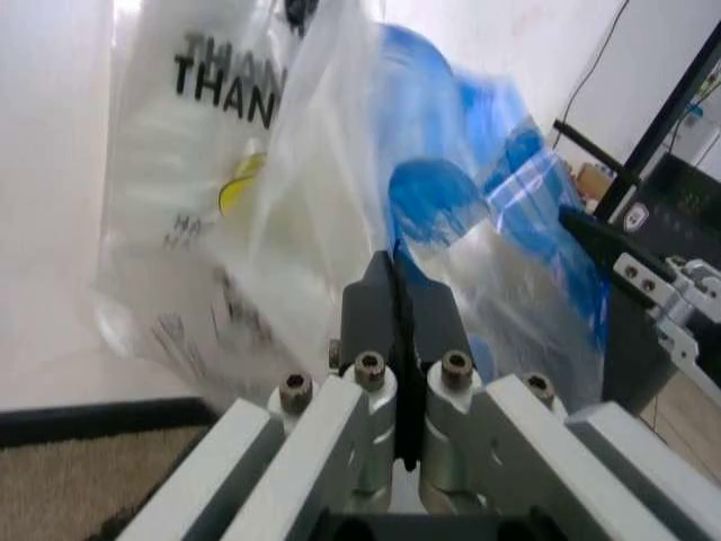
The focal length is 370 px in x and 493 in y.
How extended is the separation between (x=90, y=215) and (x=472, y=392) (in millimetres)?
450

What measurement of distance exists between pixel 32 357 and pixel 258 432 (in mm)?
532

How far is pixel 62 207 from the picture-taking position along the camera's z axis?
37.8cm

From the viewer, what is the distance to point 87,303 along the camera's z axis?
439mm

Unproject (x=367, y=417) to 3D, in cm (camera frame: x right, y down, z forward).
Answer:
(0.2, 2.4, 8.2)

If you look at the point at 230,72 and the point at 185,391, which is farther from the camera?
the point at 185,391

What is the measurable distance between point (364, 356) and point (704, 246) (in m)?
0.789

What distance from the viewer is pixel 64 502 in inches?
18.76

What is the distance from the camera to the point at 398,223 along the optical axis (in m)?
0.149

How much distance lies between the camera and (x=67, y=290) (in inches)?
16.56

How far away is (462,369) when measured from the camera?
0.085m

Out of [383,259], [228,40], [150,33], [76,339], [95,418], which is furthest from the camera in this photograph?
[95,418]

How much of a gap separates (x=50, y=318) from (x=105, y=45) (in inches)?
10.07

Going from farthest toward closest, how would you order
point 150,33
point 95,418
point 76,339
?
1. point 95,418
2. point 76,339
3. point 150,33

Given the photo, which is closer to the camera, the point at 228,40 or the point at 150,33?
the point at 150,33

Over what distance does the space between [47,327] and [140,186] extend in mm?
197

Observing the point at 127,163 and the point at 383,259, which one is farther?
the point at 127,163

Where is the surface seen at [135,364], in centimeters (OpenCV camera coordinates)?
(-31.4, 9.8, 51.3)

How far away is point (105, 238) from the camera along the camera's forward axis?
0.380m

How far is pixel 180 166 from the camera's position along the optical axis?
1.244 feet

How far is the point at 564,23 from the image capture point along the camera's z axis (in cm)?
55.8

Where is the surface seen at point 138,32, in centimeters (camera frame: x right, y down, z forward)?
(-18.4, -15.0, 30.2)

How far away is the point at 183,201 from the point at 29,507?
1.191ft
